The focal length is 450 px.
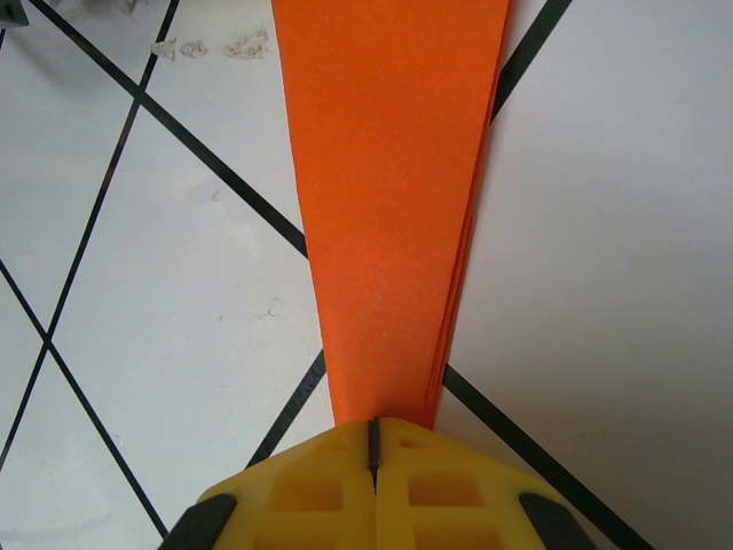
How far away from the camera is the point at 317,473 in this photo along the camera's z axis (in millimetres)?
71

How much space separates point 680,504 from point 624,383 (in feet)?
0.064

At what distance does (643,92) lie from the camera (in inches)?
2.77

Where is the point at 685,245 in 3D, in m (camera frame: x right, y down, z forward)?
(0.048, -0.005, 0.068)

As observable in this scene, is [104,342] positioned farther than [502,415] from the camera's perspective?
Yes

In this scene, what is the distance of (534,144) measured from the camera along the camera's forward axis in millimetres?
79

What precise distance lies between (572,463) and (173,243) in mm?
113

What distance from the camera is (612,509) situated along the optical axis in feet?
0.242

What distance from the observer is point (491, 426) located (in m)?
0.084

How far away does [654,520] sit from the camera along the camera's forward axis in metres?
0.071

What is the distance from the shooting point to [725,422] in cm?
6.6

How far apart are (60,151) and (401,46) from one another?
14.0 centimetres

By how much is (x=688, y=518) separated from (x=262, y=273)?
95 millimetres

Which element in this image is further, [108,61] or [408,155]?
[108,61]

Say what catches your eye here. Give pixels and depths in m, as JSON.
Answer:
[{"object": "tapering layered strip", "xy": [384, 206], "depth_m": 0.090}]

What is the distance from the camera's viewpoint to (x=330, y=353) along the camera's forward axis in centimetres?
9.8

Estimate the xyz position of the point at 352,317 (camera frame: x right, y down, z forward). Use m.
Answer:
(-0.003, 0.008, 0.094)

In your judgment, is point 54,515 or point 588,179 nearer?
point 588,179
